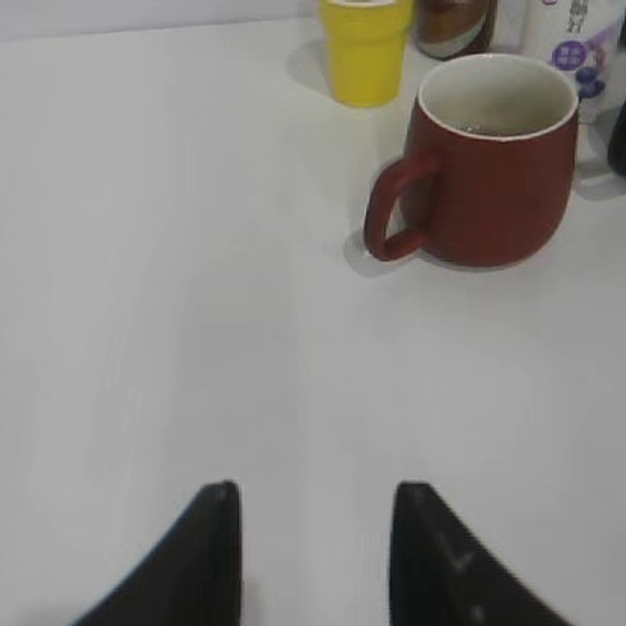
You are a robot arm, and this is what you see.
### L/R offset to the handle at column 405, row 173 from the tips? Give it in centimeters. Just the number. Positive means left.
-4.8

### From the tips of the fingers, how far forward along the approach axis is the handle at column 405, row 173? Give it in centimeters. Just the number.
26.5

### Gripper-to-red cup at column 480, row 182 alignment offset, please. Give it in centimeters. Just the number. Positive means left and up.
(-8.4, 1.7)

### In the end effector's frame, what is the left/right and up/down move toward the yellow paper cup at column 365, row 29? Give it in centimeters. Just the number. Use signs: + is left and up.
(-3.7, 8.8)

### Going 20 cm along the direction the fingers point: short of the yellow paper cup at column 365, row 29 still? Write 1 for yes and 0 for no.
1

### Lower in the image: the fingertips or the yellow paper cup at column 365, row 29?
the fingertips

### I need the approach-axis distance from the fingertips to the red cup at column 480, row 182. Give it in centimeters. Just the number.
26.6

